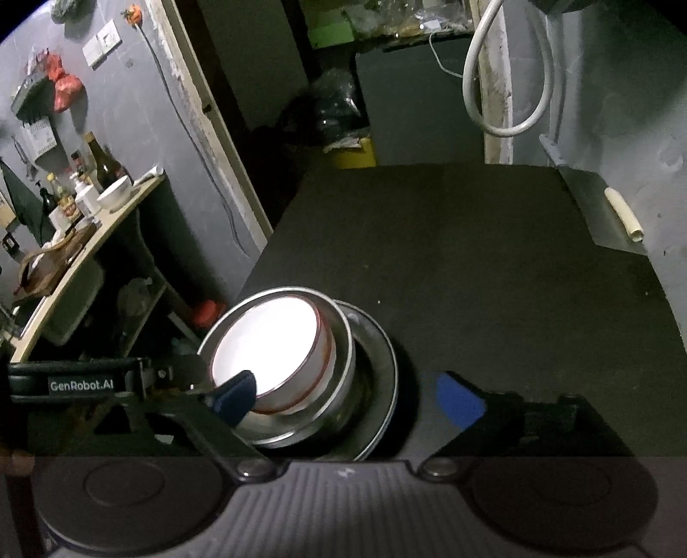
**What's the depth of the wooden shelf at 101,235 in this frame?
A: 1070 millimetres
B: 670 millimetres
C: 2733 millimetres
D: 1710 millimetres**
B: 670 millimetres

**Is the spot at 403,159 more in the foreground than the spot at 554,399?
A: Yes
B: No**
B: No

**Who is nearer to the camera, the spot at 157,222 or the white bowl at 266,347?
A: the white bowl at 266,347
B: the spot at 157,222**
A: the white bowl at 266,347

**Range to the spot at 532,349?
A: 231 millimetres
B: 157 millimetres**
A: 231 millimetres

**Estimate how far from the lens the spot at 457,222 is.
A: 354 millimetres
B: 164 millimetres**
A: 354 millimetres

**Depth check: is the spot at 94,260 in front of the spot at 571,214 from the camera's point of view?
A: No
B: Yes**
A: No

